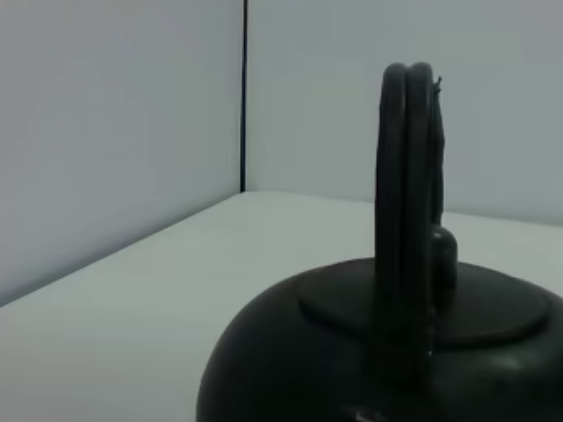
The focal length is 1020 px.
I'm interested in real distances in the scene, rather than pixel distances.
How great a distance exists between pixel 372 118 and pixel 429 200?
49.7cm

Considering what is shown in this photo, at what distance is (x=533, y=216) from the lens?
73.9 centimetres

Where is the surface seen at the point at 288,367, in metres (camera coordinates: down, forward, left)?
(0.045, 0.294, -0.002)

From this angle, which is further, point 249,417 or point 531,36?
point 531,36

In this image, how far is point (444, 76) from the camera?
0.734 m

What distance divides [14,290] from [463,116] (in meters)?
0.343

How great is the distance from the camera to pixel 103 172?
0.632 m

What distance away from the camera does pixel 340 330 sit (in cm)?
29.8

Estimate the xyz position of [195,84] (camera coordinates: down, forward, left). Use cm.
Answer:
(-8.9, 72.0, 6.0)

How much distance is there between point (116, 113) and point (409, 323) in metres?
0.399

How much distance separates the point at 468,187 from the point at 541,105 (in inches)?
3.02

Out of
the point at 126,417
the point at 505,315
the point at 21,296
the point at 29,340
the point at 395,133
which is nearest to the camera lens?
the point at 395,133

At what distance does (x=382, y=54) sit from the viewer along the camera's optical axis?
29.41 inches

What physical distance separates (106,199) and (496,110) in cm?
27.9

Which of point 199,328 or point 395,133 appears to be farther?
point 199,328

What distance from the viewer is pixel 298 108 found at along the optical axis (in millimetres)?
781

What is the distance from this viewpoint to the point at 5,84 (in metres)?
0.535

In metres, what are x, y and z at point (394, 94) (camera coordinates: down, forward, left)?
(-0.031, 0.282, -0.030)

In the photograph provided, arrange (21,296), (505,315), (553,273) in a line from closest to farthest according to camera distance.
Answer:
(505,315)
(21,296)
(553,273)

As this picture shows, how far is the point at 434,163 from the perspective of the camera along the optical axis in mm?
276

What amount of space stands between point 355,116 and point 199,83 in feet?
0.399

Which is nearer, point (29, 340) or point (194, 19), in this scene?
point (29, 340)

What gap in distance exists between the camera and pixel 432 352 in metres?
0.279
